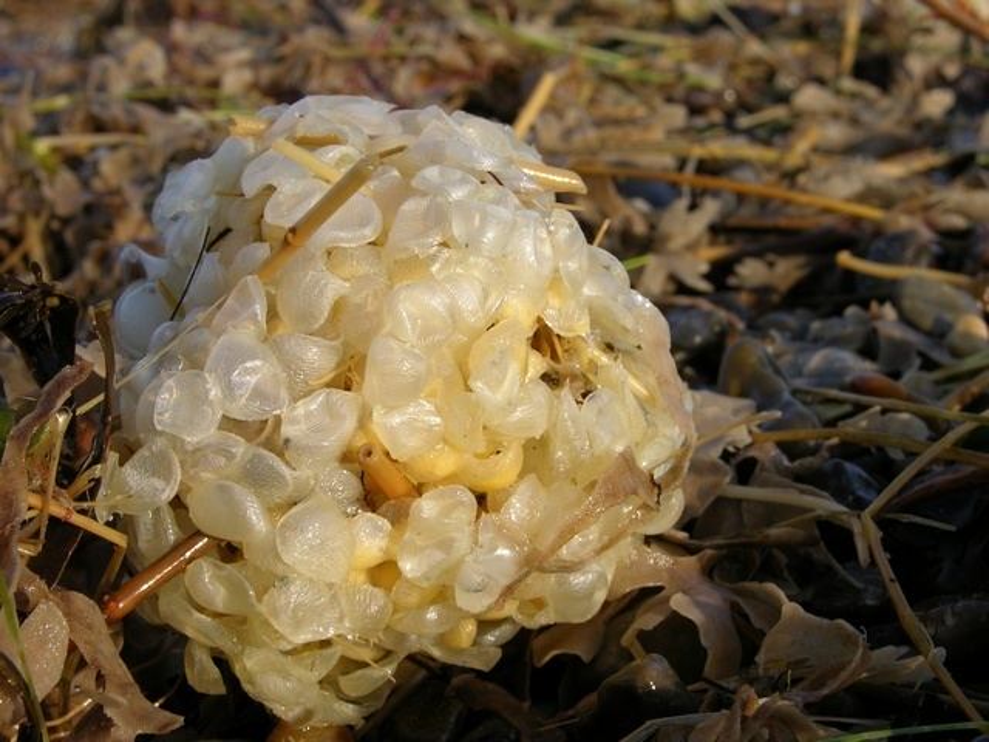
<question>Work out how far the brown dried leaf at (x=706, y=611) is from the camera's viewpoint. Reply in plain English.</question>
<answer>Looks like 25.3 cm.</answer>
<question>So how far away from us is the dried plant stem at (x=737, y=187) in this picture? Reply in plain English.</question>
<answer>Close to 38.6 cm.</answer>
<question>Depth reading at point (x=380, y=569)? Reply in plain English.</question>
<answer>23.5 cm.</answer>
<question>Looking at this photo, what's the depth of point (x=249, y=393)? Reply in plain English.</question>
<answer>About 23.0 cm from the camera.</answer>
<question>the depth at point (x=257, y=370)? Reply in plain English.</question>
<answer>I'd say 23.1 cm.</answer>
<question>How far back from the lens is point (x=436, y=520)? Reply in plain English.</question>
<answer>It's 23.1 cm away.</answer>
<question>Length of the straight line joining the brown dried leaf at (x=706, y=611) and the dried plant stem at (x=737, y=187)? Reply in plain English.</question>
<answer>Just about 14.8 cm.</answer>
